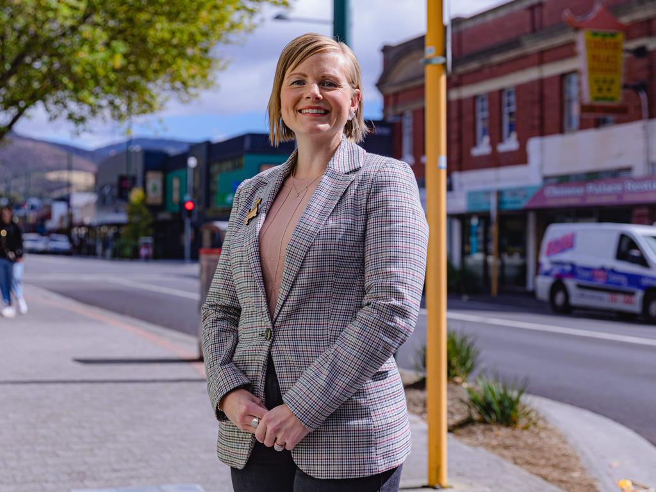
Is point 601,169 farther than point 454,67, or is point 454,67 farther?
point 454,67

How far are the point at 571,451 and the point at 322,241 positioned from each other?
177 inches

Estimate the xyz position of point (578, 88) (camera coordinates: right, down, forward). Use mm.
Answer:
(7155, -4487, 24844)

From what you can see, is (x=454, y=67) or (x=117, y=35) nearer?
(x=117, y=35)

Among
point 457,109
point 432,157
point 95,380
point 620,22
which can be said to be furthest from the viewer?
point 457,109

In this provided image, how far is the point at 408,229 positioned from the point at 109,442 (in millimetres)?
4131

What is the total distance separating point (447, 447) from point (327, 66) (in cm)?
418

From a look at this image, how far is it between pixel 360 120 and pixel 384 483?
1017mm

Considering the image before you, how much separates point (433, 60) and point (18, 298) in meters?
11.8

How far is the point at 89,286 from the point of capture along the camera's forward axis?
82.8ft

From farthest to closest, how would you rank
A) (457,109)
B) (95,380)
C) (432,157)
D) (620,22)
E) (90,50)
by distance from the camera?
(457,109) > (620,22) > (90,50) > (95,380) > (432,157)

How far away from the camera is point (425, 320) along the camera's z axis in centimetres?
1617

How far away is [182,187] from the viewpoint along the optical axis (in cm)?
6650

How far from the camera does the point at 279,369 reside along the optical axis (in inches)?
86.3

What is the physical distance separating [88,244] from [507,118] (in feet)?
193

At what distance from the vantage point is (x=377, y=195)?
7.26ft

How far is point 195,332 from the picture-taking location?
47.8ft

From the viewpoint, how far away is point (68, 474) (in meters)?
4.91

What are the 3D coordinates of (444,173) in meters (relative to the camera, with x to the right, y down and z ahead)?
(0.64, -0.40, 4.77)

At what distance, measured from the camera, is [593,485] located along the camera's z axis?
525 cm

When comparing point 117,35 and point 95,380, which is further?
point 117,35

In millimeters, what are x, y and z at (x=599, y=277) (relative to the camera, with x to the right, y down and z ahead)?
(5606, 641, 17953)

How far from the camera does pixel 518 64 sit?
27.1m
